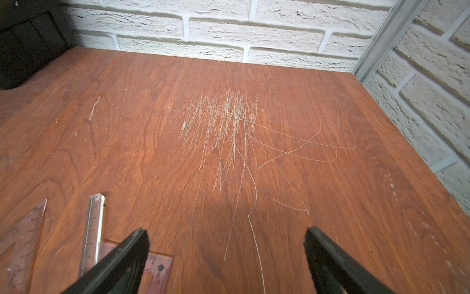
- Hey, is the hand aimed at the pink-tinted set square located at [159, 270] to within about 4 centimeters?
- No.
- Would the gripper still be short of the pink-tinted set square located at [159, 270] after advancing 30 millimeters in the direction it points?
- No.
